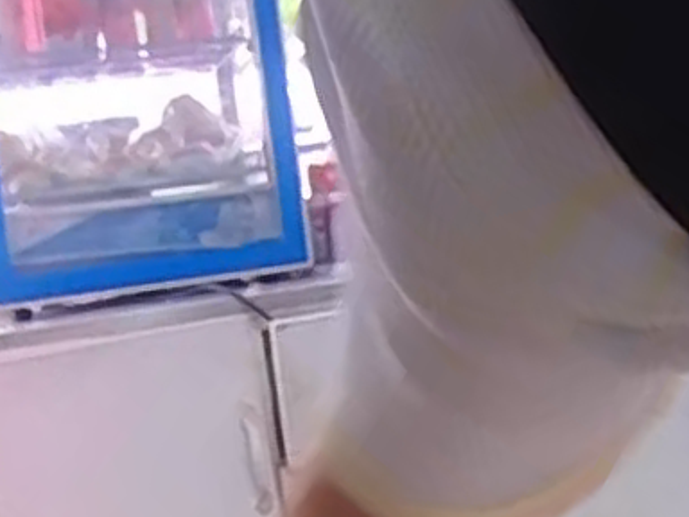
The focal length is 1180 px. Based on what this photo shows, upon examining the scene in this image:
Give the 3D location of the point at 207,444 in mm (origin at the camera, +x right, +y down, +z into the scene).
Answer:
(-192, 260, 1661)

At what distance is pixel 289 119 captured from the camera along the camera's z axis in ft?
5.900

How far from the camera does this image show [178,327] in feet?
5.206

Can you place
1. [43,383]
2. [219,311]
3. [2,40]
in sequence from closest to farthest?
[43,383], [219,311], [2,40]

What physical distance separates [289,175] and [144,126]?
1.155 ft

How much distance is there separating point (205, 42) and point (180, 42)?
5.2 centimetres

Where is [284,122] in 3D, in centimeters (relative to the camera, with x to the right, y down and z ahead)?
(-9.3, -21.0, 181.4)

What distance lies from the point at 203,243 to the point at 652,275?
64.27 inches

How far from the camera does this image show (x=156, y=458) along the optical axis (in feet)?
5.192

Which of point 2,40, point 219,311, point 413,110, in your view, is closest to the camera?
point 413,110

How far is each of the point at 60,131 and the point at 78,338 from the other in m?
0.533

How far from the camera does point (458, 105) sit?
218 mm

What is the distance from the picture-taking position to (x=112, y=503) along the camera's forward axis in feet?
5.070

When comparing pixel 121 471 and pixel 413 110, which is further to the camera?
pixel 121 471

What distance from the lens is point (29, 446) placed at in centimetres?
145.6

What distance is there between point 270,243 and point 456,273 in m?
1.607

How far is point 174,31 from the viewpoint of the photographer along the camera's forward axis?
6.930ft

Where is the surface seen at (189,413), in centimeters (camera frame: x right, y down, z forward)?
(-21.3, 21.2, 162.3)

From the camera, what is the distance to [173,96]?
6.894 ft

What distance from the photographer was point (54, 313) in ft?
5.734

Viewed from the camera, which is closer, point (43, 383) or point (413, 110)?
point (413, 110)

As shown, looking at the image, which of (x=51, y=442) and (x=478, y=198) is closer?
(x=478, y=198)

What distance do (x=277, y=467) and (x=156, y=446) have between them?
167 millimetres
